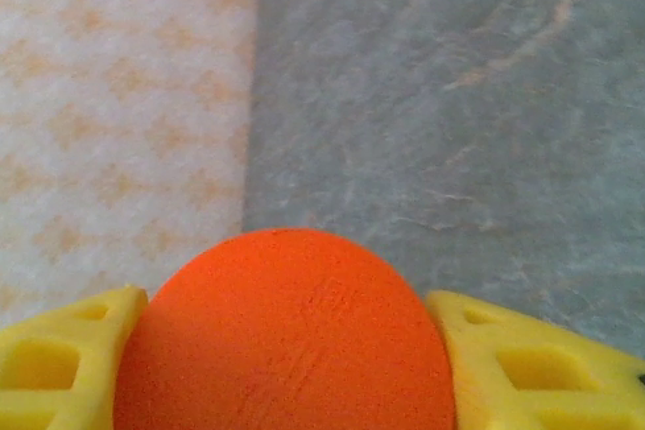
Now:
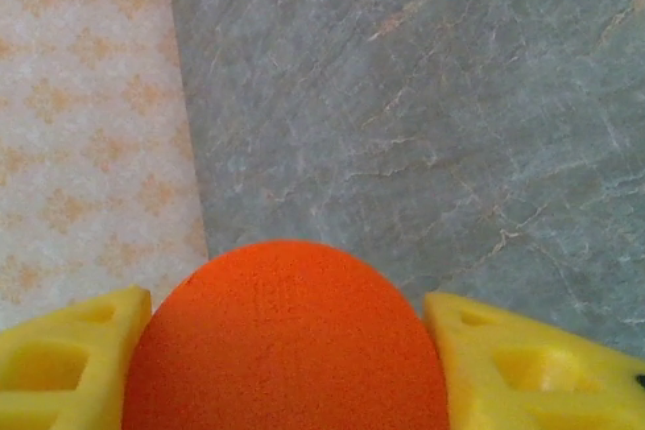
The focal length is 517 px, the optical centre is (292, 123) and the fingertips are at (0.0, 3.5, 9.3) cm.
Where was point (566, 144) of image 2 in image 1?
[637, 246]
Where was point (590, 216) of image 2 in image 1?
out of view
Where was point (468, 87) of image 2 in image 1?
[540, 160]
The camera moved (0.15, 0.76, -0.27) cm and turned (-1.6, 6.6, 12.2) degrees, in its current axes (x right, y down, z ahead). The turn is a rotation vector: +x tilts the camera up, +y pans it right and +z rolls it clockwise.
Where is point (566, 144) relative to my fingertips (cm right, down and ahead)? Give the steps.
In image 1: (637, 246)
Lens distortion: small
With the camera's turn undone = (637, 246) rotated by (1.6, -6.6, -12.2) degrees = (571, 159)
Shift in y = 159 − 144 = 15 px
Pixels from centre = 159 − 123 = 36 px
Depth = (focal length × move down − pixels from centre × move ahead) / shift = (517 × 0.76 − 36 × (-0.27)) / 15 = (392.92 − (-9.72)) / 15 = 402.64 / 15 = 26.8 cm
Right of the camera = (x − centre x) × depth / focal length = (566 − 292) × 26.8 / 517 = 14.2 cm
Down from the camera = (y − centre y) × depth / focal length = (144 − 123) × 26.8 / 517 = 1.1 cm
From the fingertips = (right, down, depth) − fingertips = (14.2, 1.1, 26.8) − (0.0, 3.5, 9.3) = (14.2, -2.4, 17.5) cm
Between the fingers? no
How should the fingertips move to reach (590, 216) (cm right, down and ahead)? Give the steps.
In image 1: out of view, so can't triangulate
Estimated depth ≈ 26.9 cm
Right of the camera = (x − centre x) × depth / focal length = (590 − 292) × 26.9 / 517 = 15.5 cm
Down from the camera = (y − centre y) × depth / focal length = (216 − 123) × 26.9 / 517 = 4.8 cm
From the fingertips = (right, down, depth) − fingertips = (15.5, 4.8, 26.9) − (0.0, 3.5, 9.3) = (15.5, 1.3, 17.6) cm
Between the fingers? no
